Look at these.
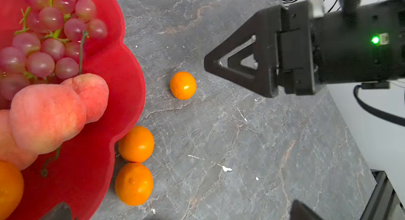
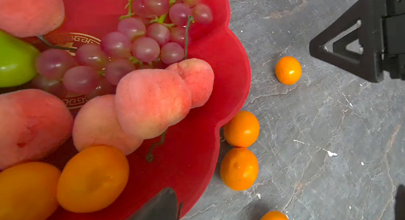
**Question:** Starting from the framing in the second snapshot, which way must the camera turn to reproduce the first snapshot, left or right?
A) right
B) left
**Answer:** A

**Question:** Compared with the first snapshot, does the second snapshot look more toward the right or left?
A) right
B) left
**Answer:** B

